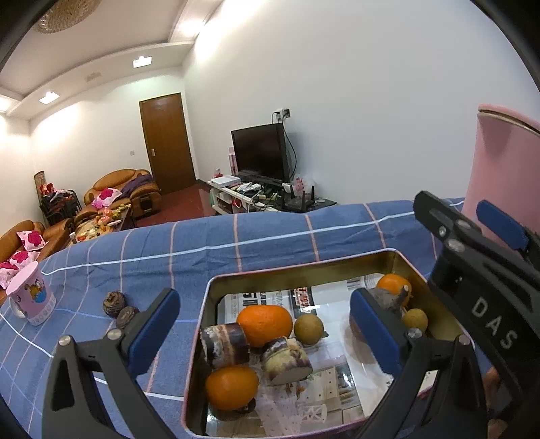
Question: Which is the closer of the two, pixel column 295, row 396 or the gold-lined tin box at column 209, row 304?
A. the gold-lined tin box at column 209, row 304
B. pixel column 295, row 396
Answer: B. pixel column 295, row 396

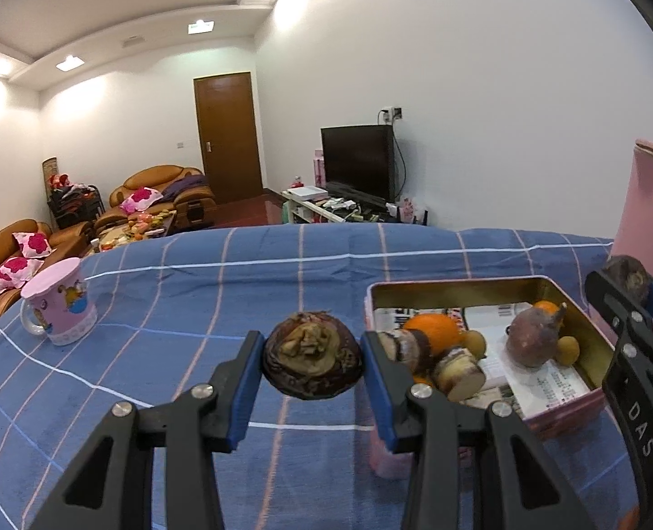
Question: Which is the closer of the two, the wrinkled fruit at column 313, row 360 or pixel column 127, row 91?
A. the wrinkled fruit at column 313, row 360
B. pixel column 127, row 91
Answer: A. the wrinkled fruit at column 313, row 360

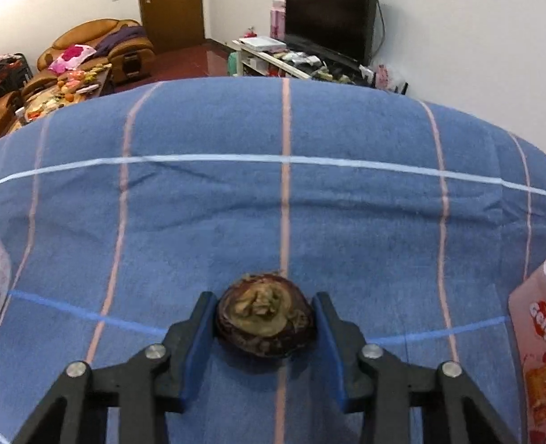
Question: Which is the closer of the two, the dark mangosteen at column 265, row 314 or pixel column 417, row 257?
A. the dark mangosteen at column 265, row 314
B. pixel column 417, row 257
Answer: A. the dark mangosteen at column 265, row 314

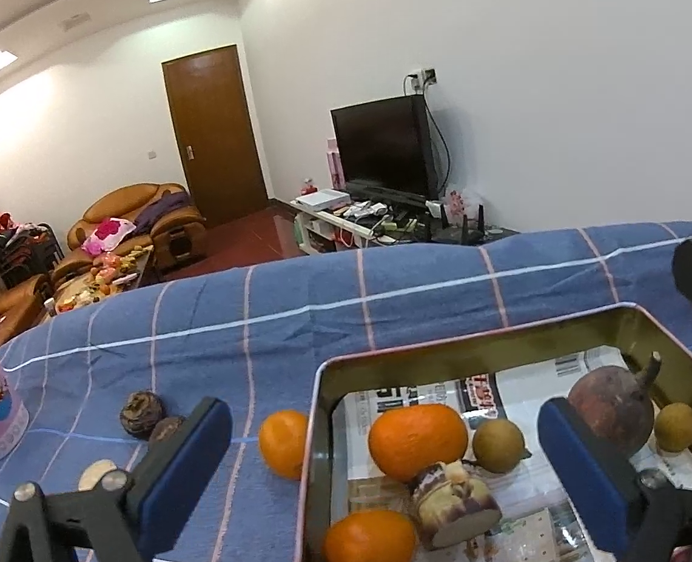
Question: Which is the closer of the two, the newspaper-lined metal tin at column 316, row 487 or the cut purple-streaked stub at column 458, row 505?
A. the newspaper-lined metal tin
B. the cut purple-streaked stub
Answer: B. the cut purple-streaked stub

